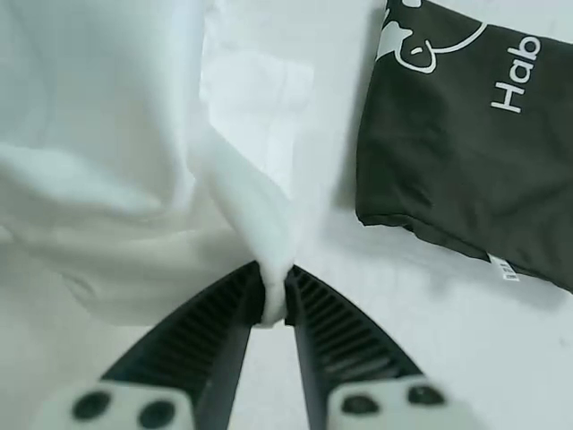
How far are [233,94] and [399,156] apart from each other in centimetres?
9.9

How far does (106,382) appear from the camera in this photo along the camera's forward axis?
7.7 centimetres

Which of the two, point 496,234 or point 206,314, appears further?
point 496,234

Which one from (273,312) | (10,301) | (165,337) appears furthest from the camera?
(10,301)

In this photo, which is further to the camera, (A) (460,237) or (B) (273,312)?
(A) (460,237)

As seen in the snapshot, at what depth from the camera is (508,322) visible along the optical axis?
244mm

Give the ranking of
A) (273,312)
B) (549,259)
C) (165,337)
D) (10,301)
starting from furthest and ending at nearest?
(549,259)
(10,301)
(273,312)
(165,337)

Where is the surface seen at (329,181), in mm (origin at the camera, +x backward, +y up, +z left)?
(-234, 20, -19)

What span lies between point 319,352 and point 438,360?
16.7 cm

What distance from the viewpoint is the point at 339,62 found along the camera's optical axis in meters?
0.246

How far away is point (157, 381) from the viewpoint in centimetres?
8.1

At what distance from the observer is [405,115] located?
0.739ft

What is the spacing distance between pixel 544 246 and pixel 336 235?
0.119m

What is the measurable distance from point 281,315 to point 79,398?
0.223 ft

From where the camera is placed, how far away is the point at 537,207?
0.235 meters

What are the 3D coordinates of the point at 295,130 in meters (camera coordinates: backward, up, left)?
(-0.234, 0.049, 0.000)

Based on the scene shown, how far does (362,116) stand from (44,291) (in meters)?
0.193

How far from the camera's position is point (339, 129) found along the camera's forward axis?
0.240m

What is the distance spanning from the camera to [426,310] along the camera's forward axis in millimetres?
235

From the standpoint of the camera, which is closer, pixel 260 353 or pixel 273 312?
pixel 273 312

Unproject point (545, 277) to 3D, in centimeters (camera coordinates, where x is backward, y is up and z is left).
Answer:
(-22.9, -3.5, -14.1)

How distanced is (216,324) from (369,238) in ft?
0.483

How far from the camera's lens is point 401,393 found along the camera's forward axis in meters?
0.075
